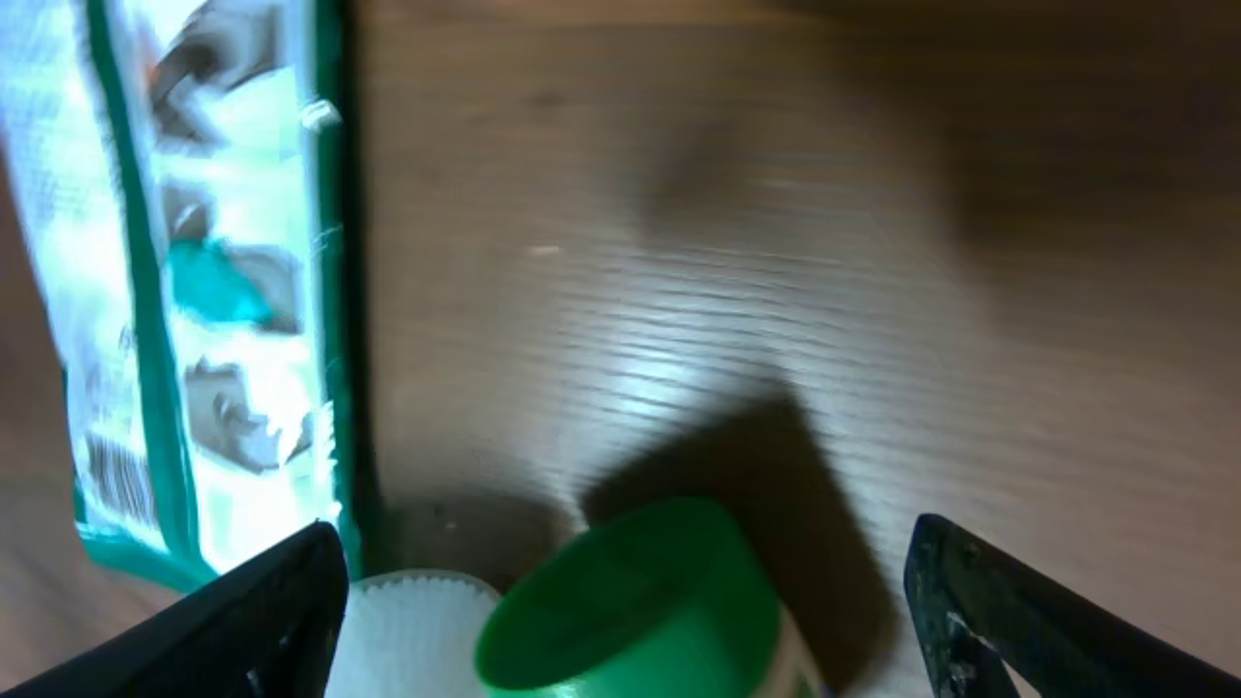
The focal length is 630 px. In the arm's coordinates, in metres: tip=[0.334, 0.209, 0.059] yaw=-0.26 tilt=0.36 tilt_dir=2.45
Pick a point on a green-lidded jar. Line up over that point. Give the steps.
Green-lidded jar: at (648, 617)
Going straight down, the gripper lands at: (706, 413)
Offset right in the image: about -0.001 m
Offset up in the image: about -0.027 m
Image right, in the arm's axes = (cos(yaw), sin(yaw)) = (cos(-0.26), sin(-0.26)) = (0.966, -0.257)
Image up, in the arm's axes = (-sin(yaw), cos(yaw)) = (0.257, 0.966)
Move = offset right * image right + offset up * image up = -0.001 * (0.966, -0.257) + (-0.027) * (0.257, 0.966) = (-0.008, -0.026) m
New position = tip + move = (0.334, 0.209) + (-0.008, -0.026) = (0.326, 0.183) m
Length of the move = sqrt((-0.008)^2 + (-0.026)^2) = 0.027 m
Lined up already (within 0.02 m)? 0.027 >= 0.02, so no
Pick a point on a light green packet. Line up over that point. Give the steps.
Light green packet: at (187, 258)
Going straight down, the gripper lands at: (706, 413)
Offset right in the image: about -0.144 m
Offset up in the image: about 0.034 m
Image right, in the arm's axes = (cos(yaw), sin(yaw)) = (cos(-0.26), sin(-0.26)) = (0.966, -0.257)
Image up, in the arm's axes = (-sin(yaw), cos(yaw)) = (0.257, 0.966)
Move = offset right * image right + offset up * image up = -0.144 * (0.966, -0.257) + 0.034 * (0.257, 0.966) = (-0.130, 0.070) m
New position = tip + move = (0.334, 0.209) + (-0.130, 0.070) = (0.204, 0.279) m
Length of the move = sqrt((-0.130)^2 + 0.070^2) = 0.148 m
Lined up already (within 0.02 m)? 0.148 >= 0.02, so no
